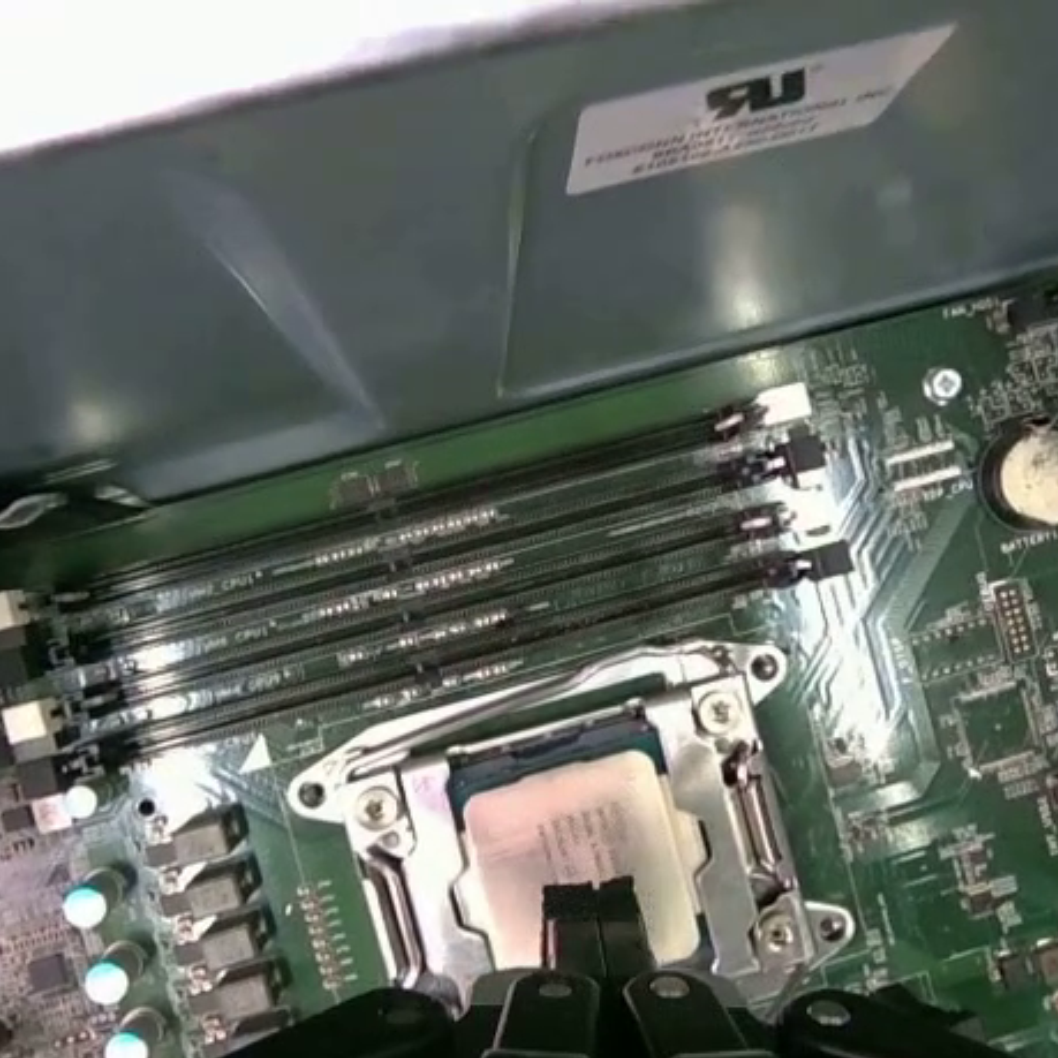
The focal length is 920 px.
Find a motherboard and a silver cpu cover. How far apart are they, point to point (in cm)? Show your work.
Motherboard: pixel (125, 761), depth ≈ 17.6 cm
Silver cpu cover: pixel (644, 784), depth ≈ 17.7 cm
Difference in the image plane ≈ 10.0 cm
Depth difference = 17.7 - 17.6 = 0.1 cm
Straight-line distance = √(difference in the image plane² + depth difference²) = √(10.0² + 0.1²) = 10.0 cm
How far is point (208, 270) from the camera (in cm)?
8.2
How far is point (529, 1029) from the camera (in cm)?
9.7
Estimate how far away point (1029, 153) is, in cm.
10.6
